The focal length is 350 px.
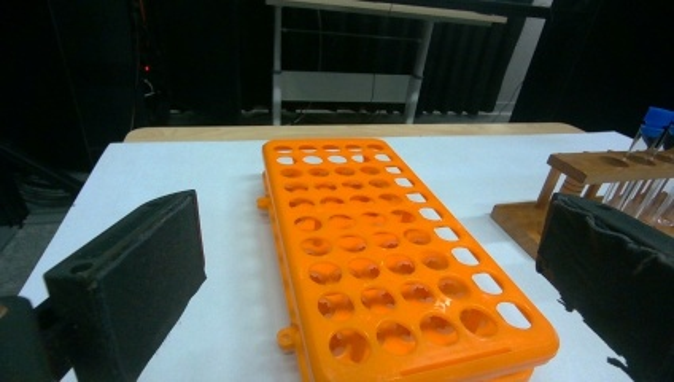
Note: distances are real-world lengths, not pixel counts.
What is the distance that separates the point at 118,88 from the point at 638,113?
177.1cm

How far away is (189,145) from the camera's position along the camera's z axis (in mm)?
408

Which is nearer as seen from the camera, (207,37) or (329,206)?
(329,206)

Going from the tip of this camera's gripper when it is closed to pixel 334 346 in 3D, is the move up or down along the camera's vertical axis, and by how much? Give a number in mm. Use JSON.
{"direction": "down", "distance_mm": 63}

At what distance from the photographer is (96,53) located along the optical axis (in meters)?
1.210

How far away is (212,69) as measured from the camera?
165.5 centimetres

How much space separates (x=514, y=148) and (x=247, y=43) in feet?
6.212

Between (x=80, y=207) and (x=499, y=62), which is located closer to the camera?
(x=80, y=207)

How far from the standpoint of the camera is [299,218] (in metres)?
0.230

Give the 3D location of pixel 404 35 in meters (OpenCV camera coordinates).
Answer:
(0.413, -0.957, 2.113)

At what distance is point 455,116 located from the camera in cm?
255.5

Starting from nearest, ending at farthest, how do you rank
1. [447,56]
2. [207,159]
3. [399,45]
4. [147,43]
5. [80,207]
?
[80,207]
[207,159]
[147,43]
[399,45]
[447,56]

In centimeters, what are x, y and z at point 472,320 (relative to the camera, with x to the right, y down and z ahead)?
(7.0, 6.7, 17.8)

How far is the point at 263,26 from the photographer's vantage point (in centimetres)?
199.1

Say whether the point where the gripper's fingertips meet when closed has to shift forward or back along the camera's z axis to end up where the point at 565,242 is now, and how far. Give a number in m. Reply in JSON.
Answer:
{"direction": "back", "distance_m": 0.035}

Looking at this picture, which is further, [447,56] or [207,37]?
[447,56]

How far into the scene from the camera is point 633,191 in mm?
296

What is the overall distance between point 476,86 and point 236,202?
257.1 cm

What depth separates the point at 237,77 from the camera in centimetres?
160.0

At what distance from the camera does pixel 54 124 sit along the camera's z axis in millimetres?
1253

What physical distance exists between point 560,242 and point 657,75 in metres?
1.327

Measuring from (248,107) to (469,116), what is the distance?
1.607m

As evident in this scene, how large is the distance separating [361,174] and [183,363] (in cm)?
18.2

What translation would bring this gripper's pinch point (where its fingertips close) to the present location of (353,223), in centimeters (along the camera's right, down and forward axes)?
(0.1, 1.4, 11.9)

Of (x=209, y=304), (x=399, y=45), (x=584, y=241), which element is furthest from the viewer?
(x=399, y=45)

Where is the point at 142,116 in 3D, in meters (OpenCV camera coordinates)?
(-0.797, -0.305, 1.403)

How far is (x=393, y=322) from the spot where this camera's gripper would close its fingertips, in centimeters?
7.8
